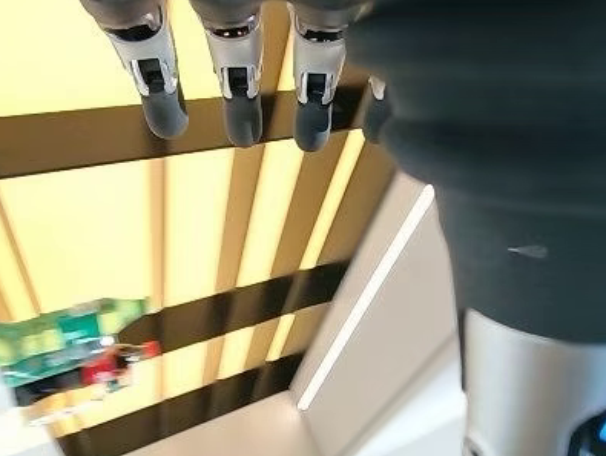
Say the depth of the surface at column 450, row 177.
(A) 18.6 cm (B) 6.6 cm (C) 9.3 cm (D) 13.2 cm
B
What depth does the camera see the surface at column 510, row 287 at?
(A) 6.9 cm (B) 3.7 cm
A
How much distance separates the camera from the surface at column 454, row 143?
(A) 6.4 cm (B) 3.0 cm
A
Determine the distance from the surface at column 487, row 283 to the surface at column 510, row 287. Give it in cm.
0.3 cm.
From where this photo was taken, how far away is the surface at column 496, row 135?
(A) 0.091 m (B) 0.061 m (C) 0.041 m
B
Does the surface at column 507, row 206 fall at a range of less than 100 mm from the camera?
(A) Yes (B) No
A
